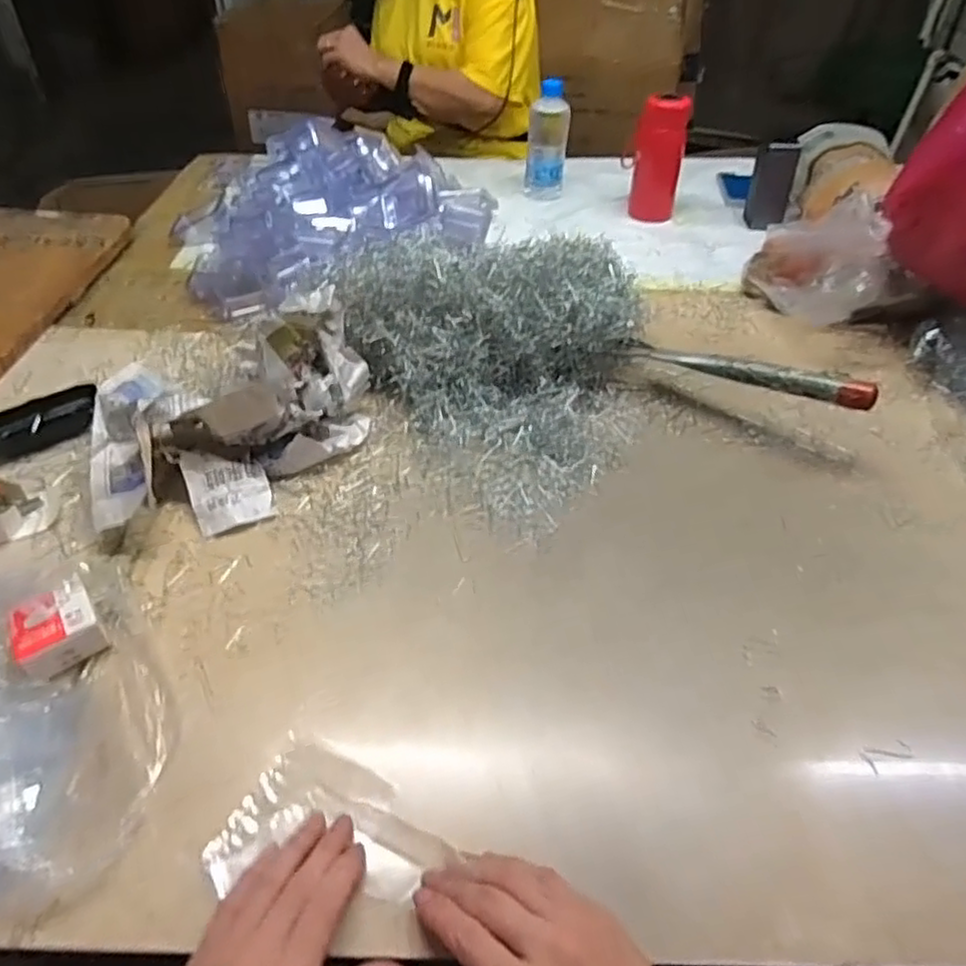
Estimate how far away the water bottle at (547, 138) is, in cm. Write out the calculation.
Endpoints: (554, 77), (541, 198)
Physical span ≈ 19.8 cm
Span in pixels = √((554 − 541)² + (198 − 77)²) = 122 px
Focal length ≈ 690 px
Depth = focal length × physical span / span in pixels = 690 × 19.8 / 122 = 112.0 cm
